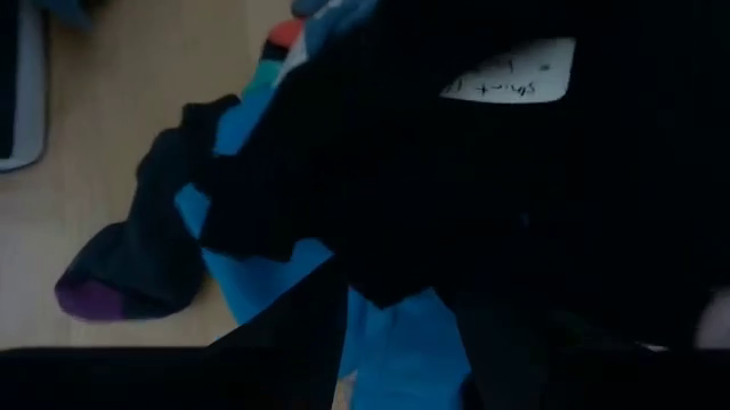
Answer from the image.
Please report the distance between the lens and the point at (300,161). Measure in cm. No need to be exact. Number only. 11
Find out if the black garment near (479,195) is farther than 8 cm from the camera Yes.
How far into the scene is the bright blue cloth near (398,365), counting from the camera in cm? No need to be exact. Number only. 12
